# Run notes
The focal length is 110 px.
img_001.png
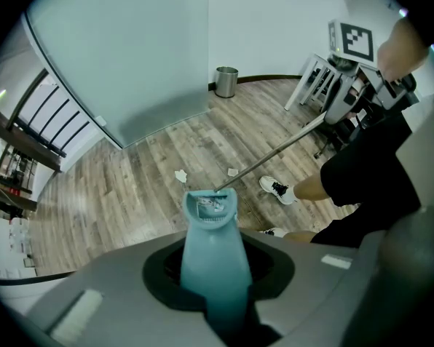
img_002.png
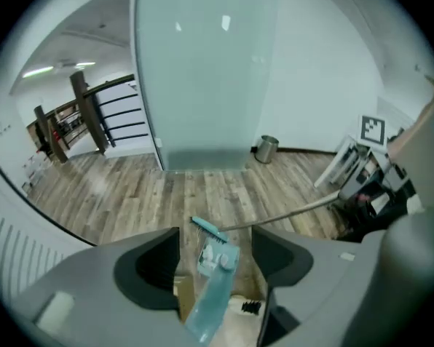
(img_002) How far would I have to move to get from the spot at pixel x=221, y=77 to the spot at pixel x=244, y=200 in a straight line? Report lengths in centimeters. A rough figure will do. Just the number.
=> 99
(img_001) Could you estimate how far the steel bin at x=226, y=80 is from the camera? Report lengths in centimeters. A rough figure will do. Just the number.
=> 94
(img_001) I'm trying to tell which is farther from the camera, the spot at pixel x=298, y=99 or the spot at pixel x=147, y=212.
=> spot at pixel x=298, y=99
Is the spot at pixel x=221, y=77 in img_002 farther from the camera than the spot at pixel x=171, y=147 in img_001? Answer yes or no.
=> No.
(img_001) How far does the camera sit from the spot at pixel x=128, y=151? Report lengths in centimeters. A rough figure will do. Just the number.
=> 81
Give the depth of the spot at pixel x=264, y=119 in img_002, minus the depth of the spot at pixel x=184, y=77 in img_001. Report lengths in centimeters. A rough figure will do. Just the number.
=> 57
